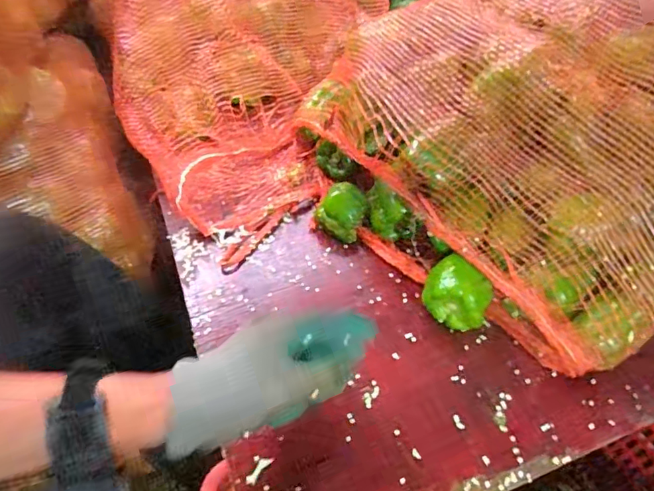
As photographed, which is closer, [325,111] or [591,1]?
[591,1]

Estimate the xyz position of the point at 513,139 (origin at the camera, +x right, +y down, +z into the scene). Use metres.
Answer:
(0.189, -0.107, 0.501)

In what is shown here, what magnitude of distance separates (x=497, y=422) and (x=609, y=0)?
440mm

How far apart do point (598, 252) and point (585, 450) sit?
0.603 feet

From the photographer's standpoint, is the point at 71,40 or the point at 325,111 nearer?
the point at 325,111

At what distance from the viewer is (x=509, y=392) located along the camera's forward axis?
0.484 m

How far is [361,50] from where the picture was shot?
2.027 feet

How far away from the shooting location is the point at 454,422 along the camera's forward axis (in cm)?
46.3

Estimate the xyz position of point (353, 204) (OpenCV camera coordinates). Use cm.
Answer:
(3.1, -4.9, 58.1)

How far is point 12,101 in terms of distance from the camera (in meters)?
0.536

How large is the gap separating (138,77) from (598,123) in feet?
1.820

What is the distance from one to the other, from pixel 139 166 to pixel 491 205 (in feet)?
1.677

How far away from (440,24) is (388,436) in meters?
0.451

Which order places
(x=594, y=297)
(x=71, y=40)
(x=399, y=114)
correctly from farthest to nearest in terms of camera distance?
(x=71, y=40), (x=399, y=114), (x=594, y=297)

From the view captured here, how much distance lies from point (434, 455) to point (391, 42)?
456 mm

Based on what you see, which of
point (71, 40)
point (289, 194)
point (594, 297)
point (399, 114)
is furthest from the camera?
point (71, 40)

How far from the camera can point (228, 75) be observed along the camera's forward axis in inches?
27.00

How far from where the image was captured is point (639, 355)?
1.701ft

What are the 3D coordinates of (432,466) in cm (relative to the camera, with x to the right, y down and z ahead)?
(9.3, 19.5, 43.9)

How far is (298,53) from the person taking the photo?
2.394 feet

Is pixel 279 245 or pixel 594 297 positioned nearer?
pixel 594 297

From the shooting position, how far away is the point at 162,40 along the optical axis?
67.4cm

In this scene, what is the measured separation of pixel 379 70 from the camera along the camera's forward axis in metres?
0.586
